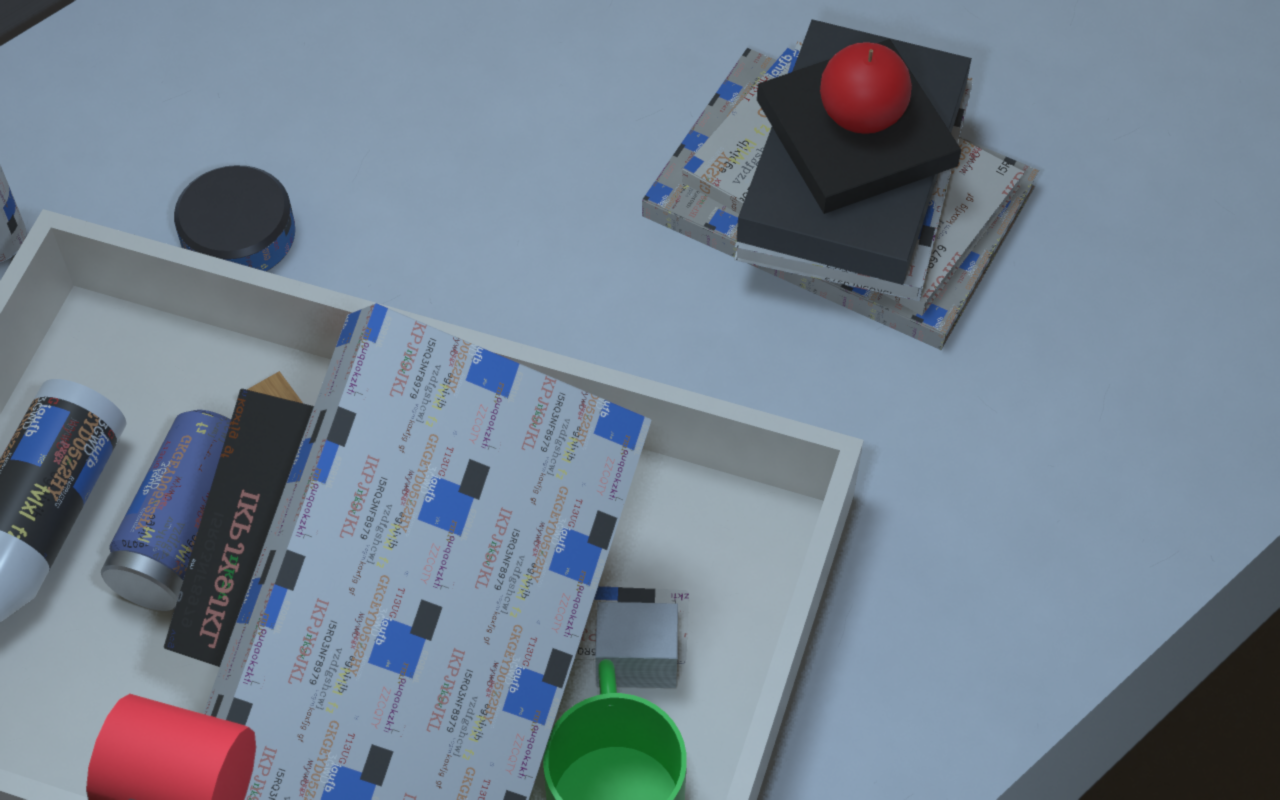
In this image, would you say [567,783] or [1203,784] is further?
[567,783]

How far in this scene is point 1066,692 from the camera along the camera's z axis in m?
1.406

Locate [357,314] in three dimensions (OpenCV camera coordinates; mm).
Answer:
(-166, -50, 1263)

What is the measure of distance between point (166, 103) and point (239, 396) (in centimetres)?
42.0

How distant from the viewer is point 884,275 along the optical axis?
1.507 meters

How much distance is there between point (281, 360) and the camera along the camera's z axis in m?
1.537

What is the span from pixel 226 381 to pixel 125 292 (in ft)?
0.343

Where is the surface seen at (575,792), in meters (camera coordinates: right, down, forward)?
(-0.041, 0.249, 1.362)

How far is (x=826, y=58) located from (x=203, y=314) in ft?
1.609

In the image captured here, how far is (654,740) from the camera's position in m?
1.348

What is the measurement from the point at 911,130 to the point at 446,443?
46.1 centimetres

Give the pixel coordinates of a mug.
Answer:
(614, 749)

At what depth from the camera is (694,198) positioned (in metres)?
1.592

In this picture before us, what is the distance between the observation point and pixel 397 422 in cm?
123.6

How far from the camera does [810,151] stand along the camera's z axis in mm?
1509

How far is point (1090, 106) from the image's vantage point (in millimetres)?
1664

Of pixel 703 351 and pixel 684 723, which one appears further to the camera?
pixel 703 351

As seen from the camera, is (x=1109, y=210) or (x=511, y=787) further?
(x=1109, y=210)

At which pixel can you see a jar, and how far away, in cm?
(166, 513), 140.4 cm
